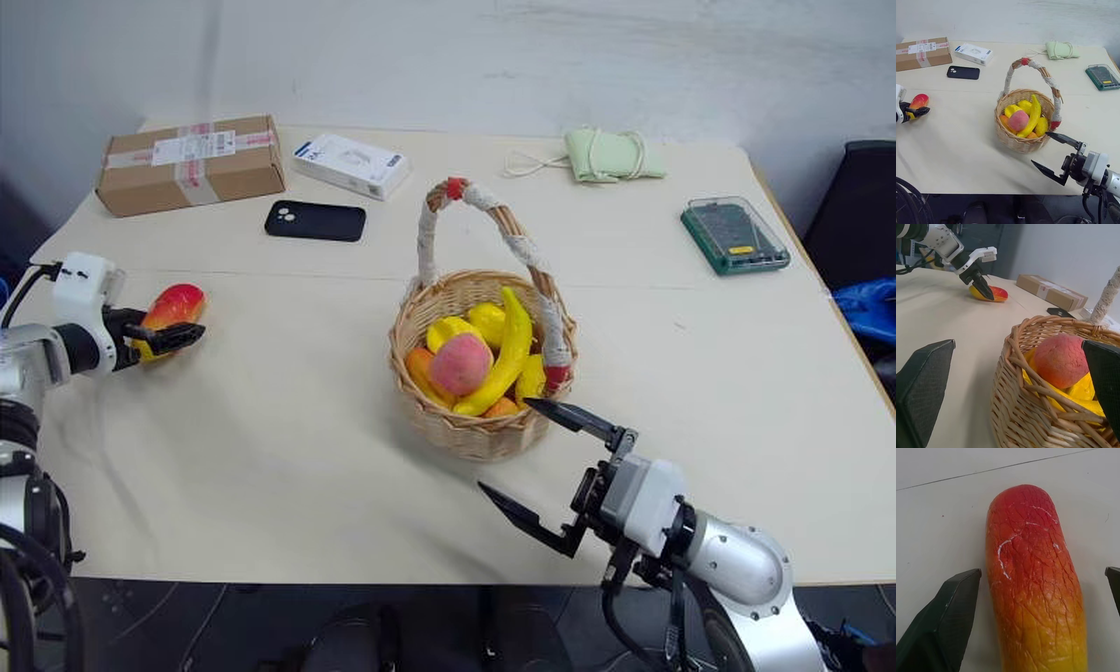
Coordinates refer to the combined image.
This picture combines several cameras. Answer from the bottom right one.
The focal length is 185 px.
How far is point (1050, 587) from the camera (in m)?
0.072
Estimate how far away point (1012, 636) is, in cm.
6.9
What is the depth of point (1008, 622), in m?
0.071
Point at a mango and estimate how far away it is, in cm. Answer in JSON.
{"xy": [1034, 583], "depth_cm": 7.2}
